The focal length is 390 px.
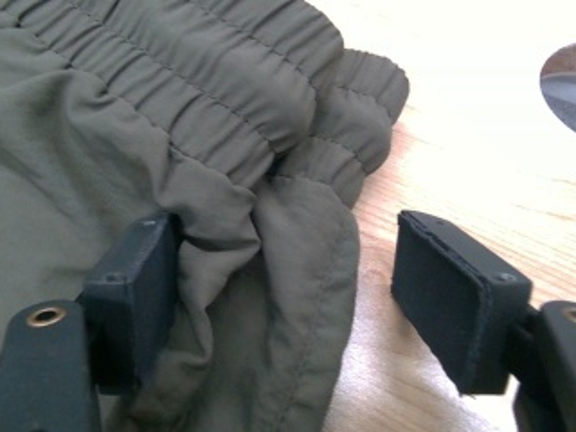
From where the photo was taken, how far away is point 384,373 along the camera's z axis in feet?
0.340

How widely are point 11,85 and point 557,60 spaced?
184 millimetres

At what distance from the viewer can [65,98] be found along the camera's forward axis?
9.4 cm

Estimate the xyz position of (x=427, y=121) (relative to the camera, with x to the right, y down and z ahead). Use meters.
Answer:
(0.047, -0.032, 0.138)

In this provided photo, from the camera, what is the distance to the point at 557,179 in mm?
128

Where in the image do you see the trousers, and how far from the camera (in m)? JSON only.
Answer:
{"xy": [54, 135], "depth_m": 0.099}

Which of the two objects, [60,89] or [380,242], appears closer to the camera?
[60,89]

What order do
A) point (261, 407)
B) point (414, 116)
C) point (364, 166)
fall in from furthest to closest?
1. point (414, 116)
2. point (364, 166)
3. point (261, 407)

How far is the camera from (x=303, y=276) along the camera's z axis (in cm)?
8.6

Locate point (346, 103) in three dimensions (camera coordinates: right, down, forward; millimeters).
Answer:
(15, -29, 101)

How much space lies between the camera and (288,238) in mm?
89

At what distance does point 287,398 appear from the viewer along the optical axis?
82 millimetres

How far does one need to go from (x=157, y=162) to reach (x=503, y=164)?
10.7 centimetres

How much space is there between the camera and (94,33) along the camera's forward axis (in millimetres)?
96

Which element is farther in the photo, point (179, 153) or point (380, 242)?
point (380, 242)

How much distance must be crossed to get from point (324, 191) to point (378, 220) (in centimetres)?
3.5

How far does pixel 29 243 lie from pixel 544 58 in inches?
7.20

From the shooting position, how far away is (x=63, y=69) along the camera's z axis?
0.096 meters
